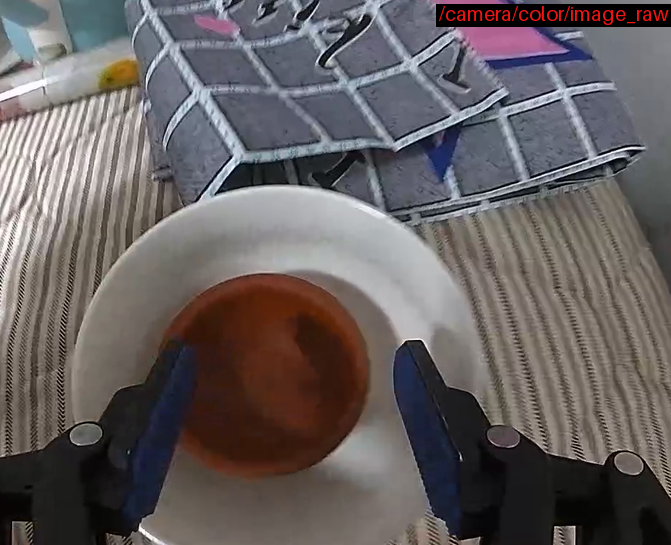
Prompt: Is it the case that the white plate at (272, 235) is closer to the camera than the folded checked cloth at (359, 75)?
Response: yes

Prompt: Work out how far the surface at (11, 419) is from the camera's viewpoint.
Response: Somewhere near 161 mm.

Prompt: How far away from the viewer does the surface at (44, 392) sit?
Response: I'd estimate 169 mm.

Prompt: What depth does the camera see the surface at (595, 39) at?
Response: Roughly 340 mm from the viewpoint.

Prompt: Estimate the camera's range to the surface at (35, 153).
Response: The surface at (35, 153) sits about 238 mm away.

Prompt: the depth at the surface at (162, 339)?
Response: Approximately 148 mm.

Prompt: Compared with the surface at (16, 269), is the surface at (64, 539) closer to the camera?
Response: yes

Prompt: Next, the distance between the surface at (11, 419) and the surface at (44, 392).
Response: Roughly 24 mm in a straight line.

